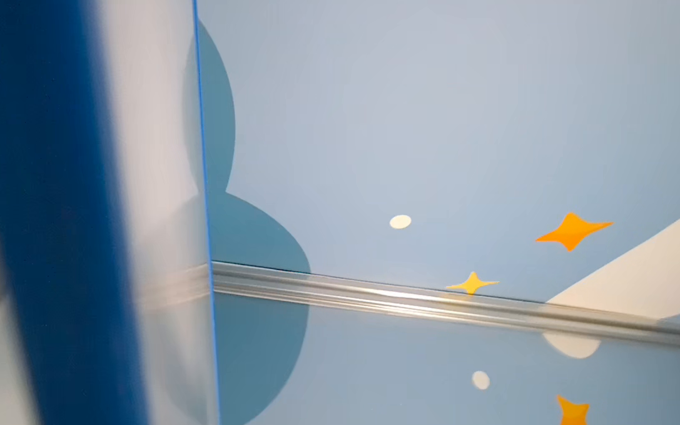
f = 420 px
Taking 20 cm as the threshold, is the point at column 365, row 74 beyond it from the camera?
Yep
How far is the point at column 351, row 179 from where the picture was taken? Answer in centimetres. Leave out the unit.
49.3
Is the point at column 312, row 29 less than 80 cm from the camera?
Yep
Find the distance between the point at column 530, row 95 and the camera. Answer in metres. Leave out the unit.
0.418
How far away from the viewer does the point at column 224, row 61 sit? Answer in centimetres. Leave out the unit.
37.5
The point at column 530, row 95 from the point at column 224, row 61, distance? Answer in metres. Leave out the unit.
0.259
